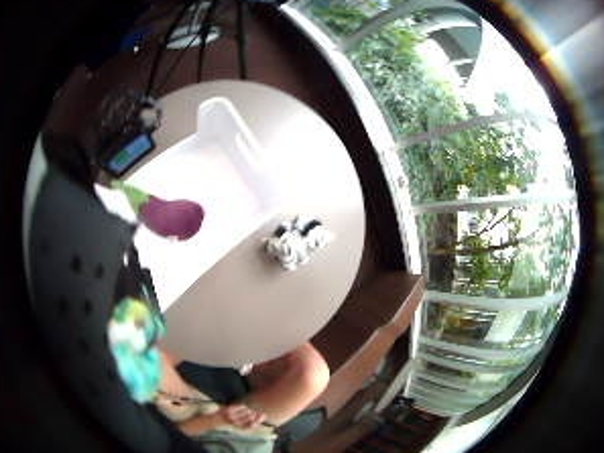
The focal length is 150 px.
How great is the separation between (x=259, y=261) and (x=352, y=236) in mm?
365

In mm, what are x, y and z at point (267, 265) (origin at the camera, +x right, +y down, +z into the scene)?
(-96, 108, 415)

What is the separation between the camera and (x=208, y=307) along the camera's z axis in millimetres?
323

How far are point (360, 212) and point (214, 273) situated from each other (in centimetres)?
56.2

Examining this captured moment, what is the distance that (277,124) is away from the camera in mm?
438

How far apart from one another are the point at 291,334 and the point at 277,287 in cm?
17.3

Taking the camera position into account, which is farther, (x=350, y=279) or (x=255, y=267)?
(x=350, y=279)

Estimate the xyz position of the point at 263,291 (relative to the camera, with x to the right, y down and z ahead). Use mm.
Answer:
(-107, 182, 403)

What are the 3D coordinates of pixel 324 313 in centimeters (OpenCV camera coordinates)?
(7.8, 30.9, 49.5)

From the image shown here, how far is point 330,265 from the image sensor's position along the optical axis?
0.521 m

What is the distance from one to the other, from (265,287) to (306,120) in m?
0.578

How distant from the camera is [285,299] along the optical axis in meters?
0.434

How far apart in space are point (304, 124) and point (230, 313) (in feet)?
2.112

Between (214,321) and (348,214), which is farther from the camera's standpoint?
(348,214)

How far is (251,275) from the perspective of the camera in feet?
1.284

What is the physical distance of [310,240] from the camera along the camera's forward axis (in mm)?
422

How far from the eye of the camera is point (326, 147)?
536mm

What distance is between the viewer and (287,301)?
0.436 m

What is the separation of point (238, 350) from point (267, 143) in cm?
61.8

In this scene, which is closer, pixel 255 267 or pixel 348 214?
pixel 255 267

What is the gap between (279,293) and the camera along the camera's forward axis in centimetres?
42.6
